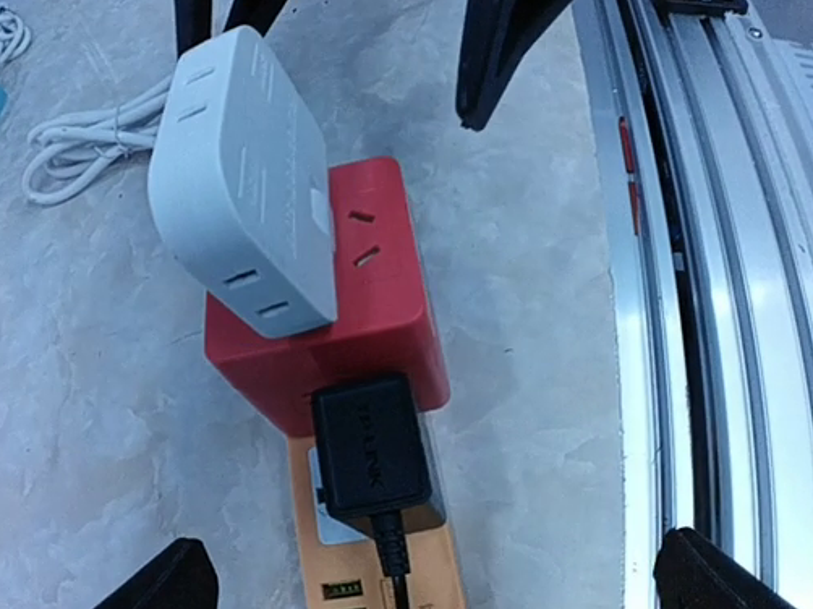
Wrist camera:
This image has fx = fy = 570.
[request] If you rotated this photo by 180 degrees, would the white plug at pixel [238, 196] be the higher of the two, compared with the red block at pixel [383, 334]?
[reply] no
[request] In a 1x2 grid whose cells are indexed by decreasing x, which cell contains the white plug, column 1 or column 0?
[reply] column 1
[request] Printed on a clear overhead transparency and flipped over, which side of the white plug would the red block at pixel [383, 334] show up on, right or left?
[reply] left
